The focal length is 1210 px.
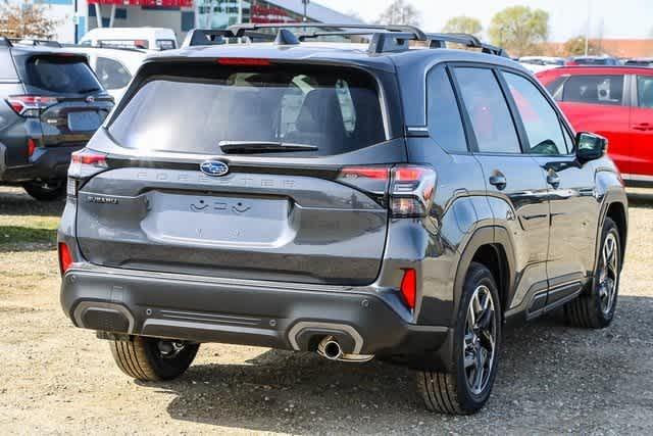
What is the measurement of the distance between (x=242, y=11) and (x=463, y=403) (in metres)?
64.2

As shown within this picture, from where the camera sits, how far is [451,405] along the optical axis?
18.5 ft

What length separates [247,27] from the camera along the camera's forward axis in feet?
21.1

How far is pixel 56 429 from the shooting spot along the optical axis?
538 centimetres

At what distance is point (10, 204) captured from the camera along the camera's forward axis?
1432cm

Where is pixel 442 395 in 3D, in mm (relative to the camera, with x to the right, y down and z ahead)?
(538, 825, 5609)

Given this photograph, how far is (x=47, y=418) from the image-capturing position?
555 centimetres

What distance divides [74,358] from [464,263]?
2.49m

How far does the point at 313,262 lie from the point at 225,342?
55 centimetres

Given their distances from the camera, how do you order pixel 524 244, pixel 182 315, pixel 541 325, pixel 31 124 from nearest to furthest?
pixel 182 315, pixel 524 244, pixel 541 325, pixel 31 124

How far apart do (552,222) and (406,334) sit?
1928 millimetres

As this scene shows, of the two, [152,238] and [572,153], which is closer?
[152,238]

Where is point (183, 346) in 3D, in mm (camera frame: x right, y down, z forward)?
(-746, 669, 6281)

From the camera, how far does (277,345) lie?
5059mm

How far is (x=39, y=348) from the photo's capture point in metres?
6.93

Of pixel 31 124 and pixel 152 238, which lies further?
pixel 31 124

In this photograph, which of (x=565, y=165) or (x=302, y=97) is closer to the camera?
(x=302, y=97)

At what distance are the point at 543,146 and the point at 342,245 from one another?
230cm

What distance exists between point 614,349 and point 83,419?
345cm

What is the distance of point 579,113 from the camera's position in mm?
16297

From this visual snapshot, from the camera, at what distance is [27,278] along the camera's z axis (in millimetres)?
9250

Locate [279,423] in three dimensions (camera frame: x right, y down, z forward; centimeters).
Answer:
(-22, 94, 553)

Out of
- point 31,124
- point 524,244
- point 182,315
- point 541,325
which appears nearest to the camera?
point 182,315
